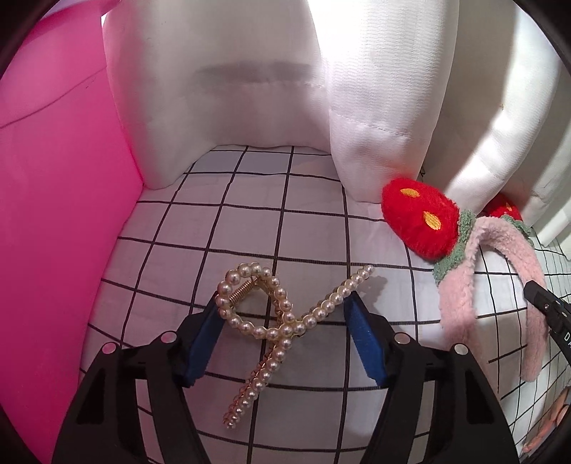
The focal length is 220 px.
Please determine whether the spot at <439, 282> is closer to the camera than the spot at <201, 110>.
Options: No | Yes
Yes
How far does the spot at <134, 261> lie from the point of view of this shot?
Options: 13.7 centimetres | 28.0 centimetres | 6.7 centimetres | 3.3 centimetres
13.7 centimetres
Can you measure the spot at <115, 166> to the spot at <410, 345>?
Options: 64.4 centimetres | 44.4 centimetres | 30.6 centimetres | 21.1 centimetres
21.1 centimetres
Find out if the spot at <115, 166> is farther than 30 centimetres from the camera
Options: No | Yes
No
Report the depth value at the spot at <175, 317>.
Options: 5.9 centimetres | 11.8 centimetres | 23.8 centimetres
11.8 centimetres
